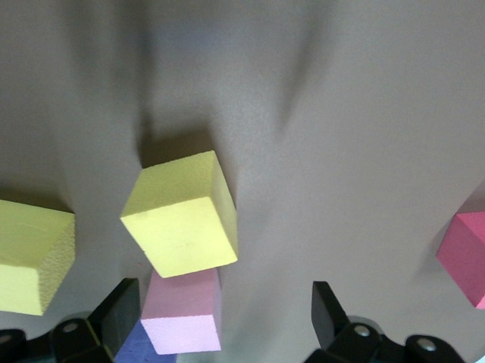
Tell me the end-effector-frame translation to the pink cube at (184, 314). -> left: 1.6 inches; down: 2.0 inches; forward: 2.9 inches
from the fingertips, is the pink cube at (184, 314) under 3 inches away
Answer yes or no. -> no
